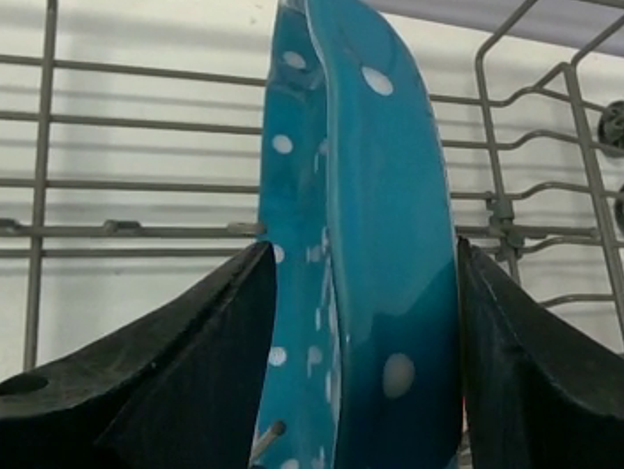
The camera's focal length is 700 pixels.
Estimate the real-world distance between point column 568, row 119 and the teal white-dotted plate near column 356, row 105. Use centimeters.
32.0

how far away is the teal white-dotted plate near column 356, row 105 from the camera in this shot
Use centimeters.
13.7

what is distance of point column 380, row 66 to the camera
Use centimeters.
14.6

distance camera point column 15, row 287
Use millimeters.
306

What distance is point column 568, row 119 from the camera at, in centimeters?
41.5

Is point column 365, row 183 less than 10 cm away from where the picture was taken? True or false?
False

